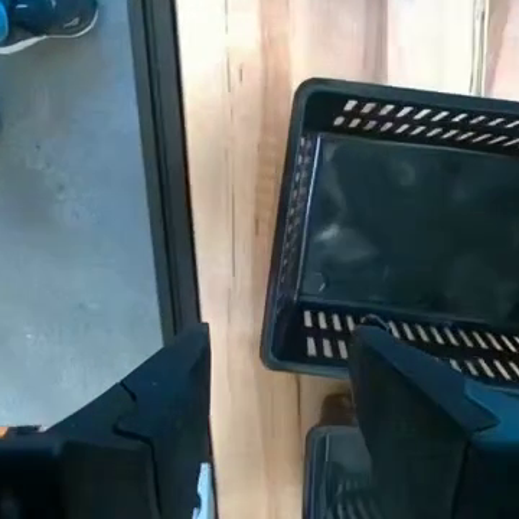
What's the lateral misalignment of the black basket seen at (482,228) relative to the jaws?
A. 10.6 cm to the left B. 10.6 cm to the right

B

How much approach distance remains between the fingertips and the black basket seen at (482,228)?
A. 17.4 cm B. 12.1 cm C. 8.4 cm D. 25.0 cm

B

